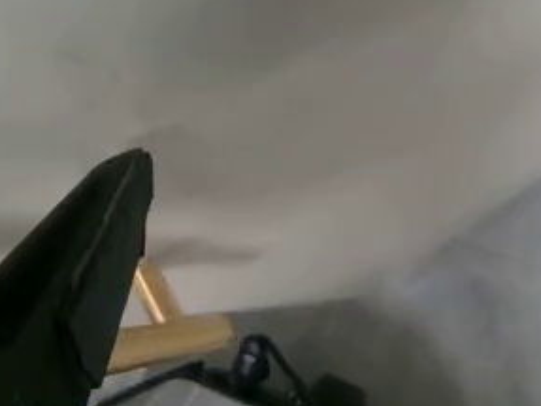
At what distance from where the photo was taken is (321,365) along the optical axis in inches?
30.63

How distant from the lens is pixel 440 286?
28.82 inches

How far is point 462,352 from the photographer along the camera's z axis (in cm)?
71.5

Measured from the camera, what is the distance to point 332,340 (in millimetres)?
775

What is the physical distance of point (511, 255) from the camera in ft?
2.31

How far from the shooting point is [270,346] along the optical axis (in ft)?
1.96

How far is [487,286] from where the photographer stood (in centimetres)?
71.2

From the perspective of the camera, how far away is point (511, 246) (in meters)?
0.71
